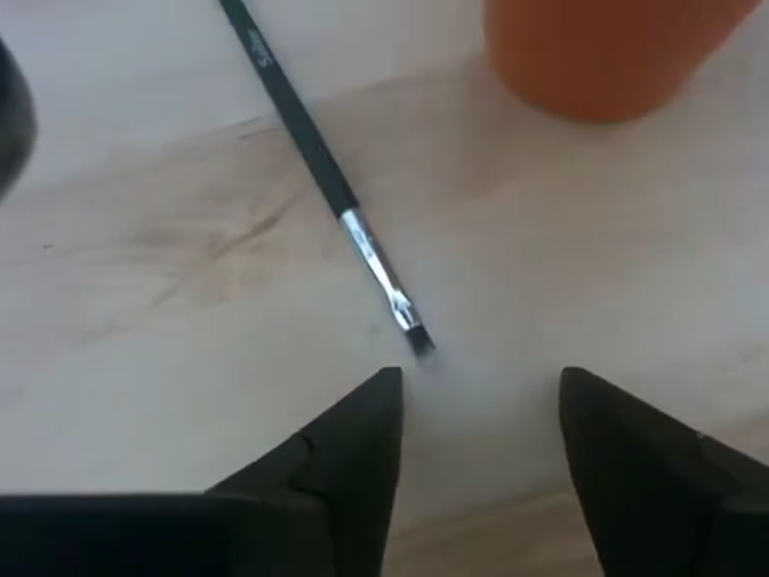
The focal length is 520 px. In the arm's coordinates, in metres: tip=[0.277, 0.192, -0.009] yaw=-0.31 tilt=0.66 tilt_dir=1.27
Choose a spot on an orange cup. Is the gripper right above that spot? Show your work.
Orange cup: pixel (617, 58)
Where the gripper would land: (490, 386)
Error right in the picture ≈ 0.024 m
Error up in the picture ≈ 0.059 m
Picture right, in the arm's axes = (cos(yaw), sin(yaw)) = (cos(-0.31), sin(-0.31)) = (0.952, -0.305)
Picture up, in the arm's axes = (-sin(yaw), cos(yaw)) = (0.305, 0.952)
Move = error right · picture right + error up · picture up = 0.024 · (0.952, -0.305) + 0.059 · (0.305, 0.952) = (0.041, 0.049) m
Target = tip + move = (0.277, 0.192) + (0.041, 0.049) = (0.318, 0.241) m
Length of the move = √(0.041² + 0.049²) = 0.064 m
Lined up (within 0.02 m)? 0.064 ≥ 0.02, so no
